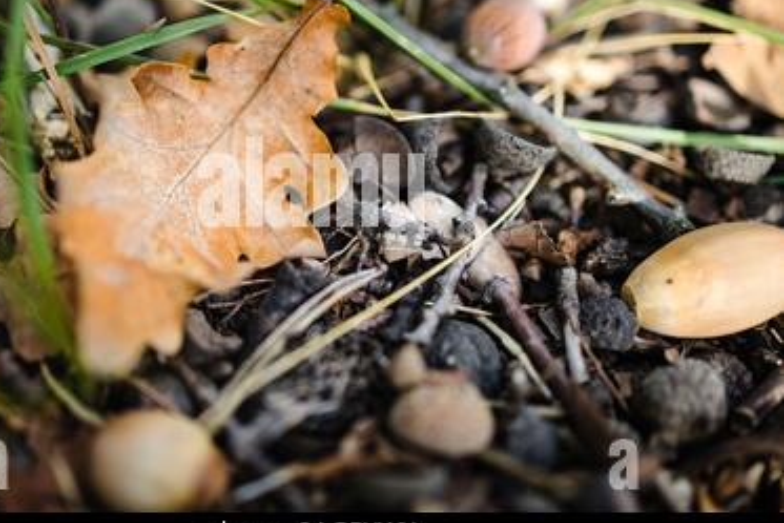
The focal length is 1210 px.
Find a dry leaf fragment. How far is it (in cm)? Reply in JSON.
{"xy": [194, 179], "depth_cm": 19.4}
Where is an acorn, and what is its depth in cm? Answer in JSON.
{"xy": [156, 463], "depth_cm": 16.4}
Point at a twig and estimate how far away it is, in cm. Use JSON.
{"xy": [549, 129], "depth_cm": 21.8}
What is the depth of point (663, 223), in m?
0.21
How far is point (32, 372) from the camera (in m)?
0.18
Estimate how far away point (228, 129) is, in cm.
19.8
